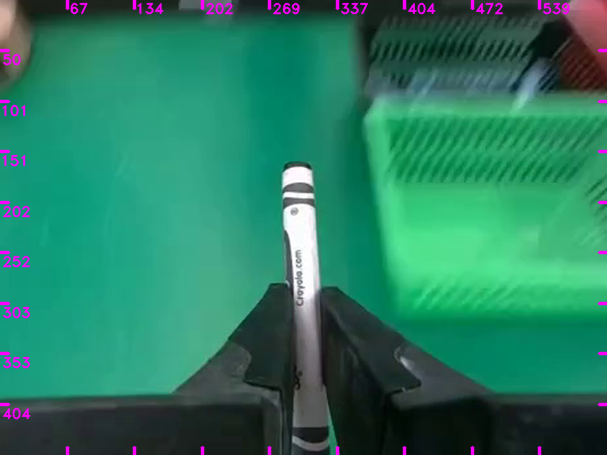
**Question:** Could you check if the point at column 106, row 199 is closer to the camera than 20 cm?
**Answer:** Nope.

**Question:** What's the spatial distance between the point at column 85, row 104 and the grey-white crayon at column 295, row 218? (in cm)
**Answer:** 29.3 cm.

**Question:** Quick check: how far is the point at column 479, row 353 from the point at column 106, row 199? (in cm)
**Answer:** 23.8 cm.

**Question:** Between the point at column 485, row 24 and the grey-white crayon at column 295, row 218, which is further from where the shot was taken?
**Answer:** The point at column 485, row 24.

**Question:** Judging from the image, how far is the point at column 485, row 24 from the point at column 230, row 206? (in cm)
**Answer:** 21.8 cm.

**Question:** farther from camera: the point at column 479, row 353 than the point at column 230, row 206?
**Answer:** Nope.

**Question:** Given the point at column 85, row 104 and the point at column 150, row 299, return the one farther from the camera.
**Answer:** The point at column 85, row 104.

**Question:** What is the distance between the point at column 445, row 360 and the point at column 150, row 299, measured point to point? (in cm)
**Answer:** 15.9 cm.

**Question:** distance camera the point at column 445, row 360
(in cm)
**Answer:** 22.3 cm.

